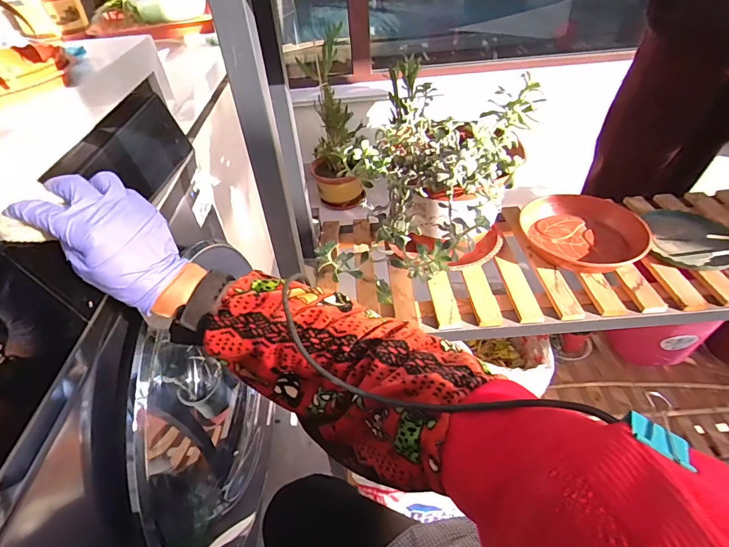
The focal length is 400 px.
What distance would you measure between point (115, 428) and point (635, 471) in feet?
1.543

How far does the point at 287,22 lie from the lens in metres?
2.398

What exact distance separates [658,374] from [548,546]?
1023 mm

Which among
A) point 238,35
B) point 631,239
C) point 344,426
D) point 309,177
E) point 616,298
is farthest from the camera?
point 309,177

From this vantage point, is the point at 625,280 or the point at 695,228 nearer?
the point at 625,280

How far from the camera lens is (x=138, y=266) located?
14.58 inches

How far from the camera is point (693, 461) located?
0.691 feet

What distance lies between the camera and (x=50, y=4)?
103.5 cm

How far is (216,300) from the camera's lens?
38.4cm

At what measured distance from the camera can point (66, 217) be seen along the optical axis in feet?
1.128

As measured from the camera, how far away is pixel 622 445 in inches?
8.07

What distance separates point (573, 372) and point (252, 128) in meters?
0.982

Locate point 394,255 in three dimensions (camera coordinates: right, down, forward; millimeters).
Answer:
(44, -27, 602)

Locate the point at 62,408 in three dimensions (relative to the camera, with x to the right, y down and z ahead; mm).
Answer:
(-277, 124, 371)

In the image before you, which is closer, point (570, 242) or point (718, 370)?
point (570, 242)

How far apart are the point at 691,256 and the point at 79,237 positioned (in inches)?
29.82

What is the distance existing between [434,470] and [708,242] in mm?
582

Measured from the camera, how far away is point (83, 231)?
1.119 ft

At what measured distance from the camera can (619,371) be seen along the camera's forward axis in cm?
100.9

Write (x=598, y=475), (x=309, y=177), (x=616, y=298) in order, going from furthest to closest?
(x=309, y=177) → (x=616, y=298) → (x=598, y=475)

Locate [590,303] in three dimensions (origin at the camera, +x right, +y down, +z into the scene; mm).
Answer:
(301, 41, 540)

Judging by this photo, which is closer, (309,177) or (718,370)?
(718,370)

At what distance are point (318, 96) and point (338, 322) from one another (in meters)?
1.477
